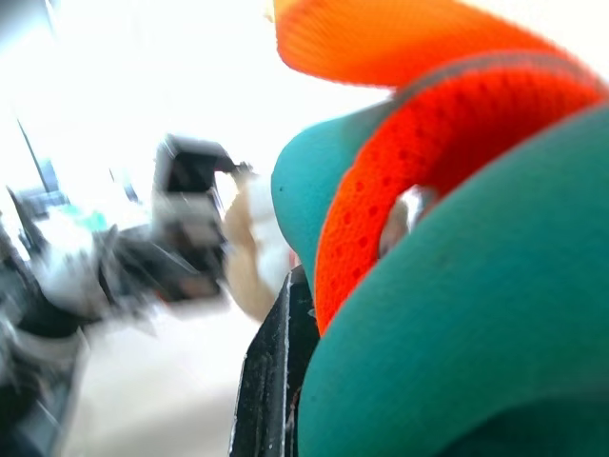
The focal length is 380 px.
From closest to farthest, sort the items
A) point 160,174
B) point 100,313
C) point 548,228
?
point 548,228, point 160,174, point 100,313

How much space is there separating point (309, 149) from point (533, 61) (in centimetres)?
3.7

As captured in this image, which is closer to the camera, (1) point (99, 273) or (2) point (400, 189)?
(2) point (400, 189)

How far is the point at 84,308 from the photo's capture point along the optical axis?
292 millimetres

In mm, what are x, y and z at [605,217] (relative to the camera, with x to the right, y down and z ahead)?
(32, -1, 39)

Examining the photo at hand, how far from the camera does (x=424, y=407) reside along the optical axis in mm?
45

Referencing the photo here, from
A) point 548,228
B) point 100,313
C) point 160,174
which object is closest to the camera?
point 548,228

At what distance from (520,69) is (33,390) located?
15.65 inches

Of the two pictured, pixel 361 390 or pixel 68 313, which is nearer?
pixel 361 390

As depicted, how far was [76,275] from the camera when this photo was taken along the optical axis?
0.28 metres

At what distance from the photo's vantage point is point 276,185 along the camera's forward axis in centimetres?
7.6

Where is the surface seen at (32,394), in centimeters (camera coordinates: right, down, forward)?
(-22.5, 14.0, 31.4)

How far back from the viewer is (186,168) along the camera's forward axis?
8.87 inches

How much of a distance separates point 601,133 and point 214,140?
0.21 metres

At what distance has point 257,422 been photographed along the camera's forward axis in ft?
0.20

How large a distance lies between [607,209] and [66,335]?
0.35 meters

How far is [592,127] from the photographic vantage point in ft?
0.14

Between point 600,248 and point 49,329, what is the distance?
0.35 m

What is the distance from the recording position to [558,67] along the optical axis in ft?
0.17

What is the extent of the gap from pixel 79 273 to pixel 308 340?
0.880 feet

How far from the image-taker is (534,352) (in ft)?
0.14

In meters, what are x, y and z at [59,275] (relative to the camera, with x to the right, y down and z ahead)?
(-0.180, 0.035, 0.280)

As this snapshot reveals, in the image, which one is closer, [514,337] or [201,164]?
[514,337]
